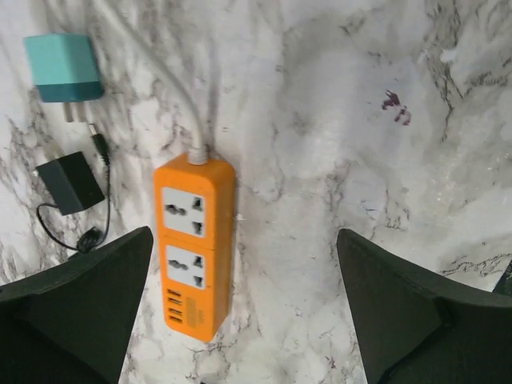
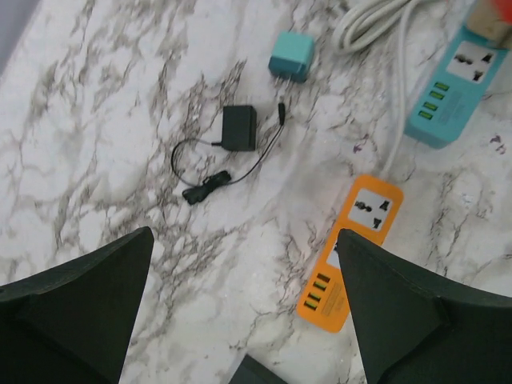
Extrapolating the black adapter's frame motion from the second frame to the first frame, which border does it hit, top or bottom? Bottom.
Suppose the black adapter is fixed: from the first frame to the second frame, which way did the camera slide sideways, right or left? Left.
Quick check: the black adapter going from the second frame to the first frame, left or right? Left.
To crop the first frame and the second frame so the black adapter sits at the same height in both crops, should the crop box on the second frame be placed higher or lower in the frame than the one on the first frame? Higher.
